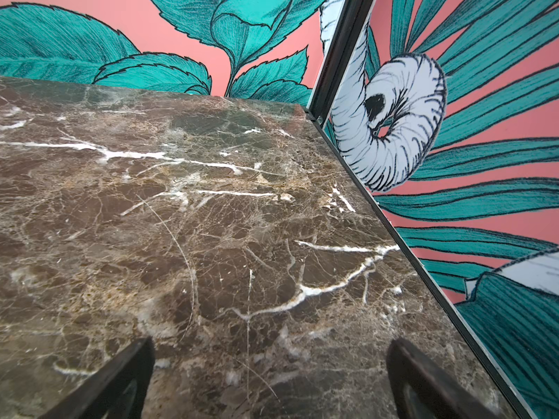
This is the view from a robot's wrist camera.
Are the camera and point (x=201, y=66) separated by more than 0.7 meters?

No.

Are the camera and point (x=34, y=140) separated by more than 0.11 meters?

Yes.

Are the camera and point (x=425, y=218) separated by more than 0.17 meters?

Yes.

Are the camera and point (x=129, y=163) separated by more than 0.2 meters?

Yes.

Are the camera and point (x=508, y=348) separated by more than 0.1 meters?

Yes.

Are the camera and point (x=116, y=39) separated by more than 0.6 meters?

No.

